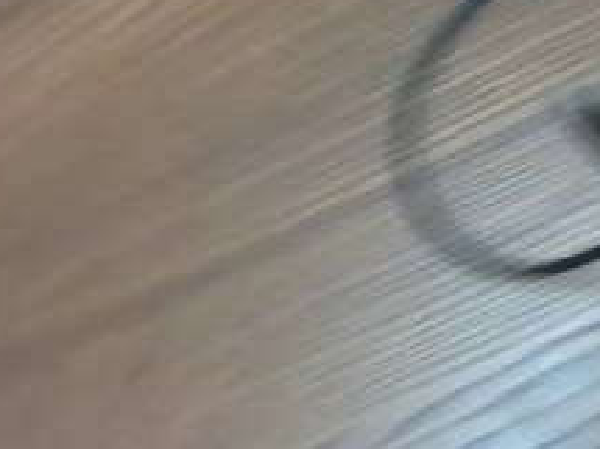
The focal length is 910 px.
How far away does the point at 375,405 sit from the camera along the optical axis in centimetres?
35.9

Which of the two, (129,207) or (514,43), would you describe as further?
(129,207)

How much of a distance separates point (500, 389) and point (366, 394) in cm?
5.4

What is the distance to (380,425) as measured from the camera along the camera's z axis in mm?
357

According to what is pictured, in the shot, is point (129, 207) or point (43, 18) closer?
point (129, 207)

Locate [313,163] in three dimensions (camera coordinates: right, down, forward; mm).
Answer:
(7, -26, 388)

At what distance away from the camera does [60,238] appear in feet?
1.438

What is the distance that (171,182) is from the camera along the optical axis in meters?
0.417

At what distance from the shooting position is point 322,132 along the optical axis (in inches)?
15.28

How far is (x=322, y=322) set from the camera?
0.375m

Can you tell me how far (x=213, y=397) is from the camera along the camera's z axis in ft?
1.283

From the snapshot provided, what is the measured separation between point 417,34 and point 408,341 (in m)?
0.127

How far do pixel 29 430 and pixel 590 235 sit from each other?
0.261m

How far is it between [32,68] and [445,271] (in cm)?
23.4

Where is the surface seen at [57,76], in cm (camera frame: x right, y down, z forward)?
(-11.3, -7.1, 45.5)

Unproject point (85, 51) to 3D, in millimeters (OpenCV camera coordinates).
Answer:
(-100, -83, 450)

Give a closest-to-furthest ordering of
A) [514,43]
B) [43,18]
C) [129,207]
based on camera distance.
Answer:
[514,43] < [129,207] < [43,18]

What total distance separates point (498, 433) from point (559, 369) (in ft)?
0.110

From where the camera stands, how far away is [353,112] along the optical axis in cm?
38.3

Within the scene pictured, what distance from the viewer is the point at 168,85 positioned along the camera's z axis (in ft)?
1.399

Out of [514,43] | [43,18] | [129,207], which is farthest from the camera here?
[43,18]

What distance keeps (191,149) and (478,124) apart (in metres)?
0.132
